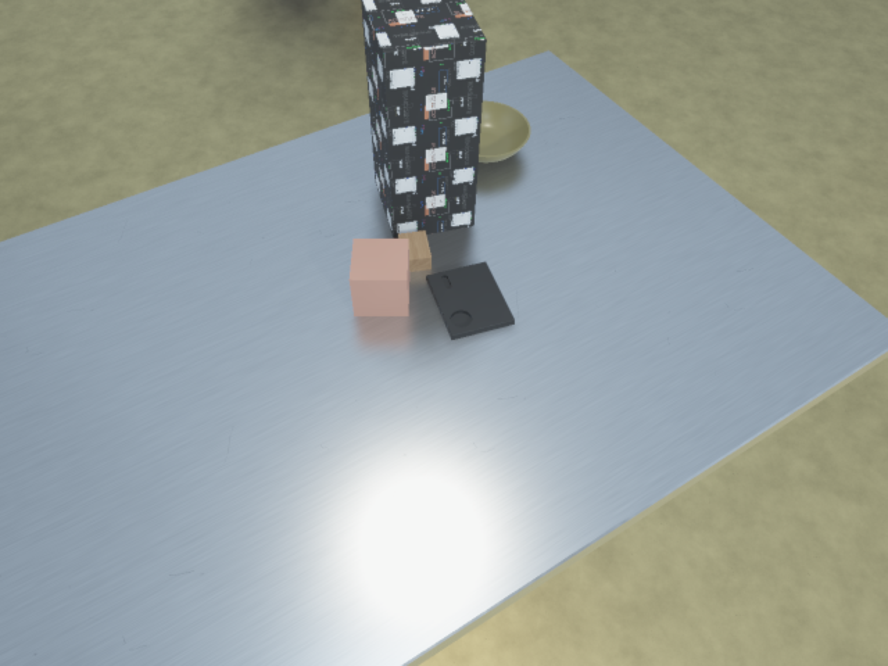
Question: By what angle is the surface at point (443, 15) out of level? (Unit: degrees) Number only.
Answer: 0

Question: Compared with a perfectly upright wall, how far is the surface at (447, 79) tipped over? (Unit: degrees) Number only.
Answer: 0

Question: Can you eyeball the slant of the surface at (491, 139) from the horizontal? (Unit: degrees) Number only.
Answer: 1

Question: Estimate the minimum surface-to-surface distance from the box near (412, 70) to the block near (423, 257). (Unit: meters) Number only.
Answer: 0.009

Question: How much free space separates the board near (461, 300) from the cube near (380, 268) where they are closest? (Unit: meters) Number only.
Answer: 0.019

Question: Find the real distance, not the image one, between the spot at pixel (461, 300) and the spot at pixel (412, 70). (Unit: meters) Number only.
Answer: 0.242

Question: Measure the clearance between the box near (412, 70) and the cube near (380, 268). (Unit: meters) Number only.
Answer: 0.055

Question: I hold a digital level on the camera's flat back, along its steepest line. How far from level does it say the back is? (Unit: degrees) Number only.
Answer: 37

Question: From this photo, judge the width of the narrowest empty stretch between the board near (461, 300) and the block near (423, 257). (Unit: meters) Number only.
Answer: 0.014

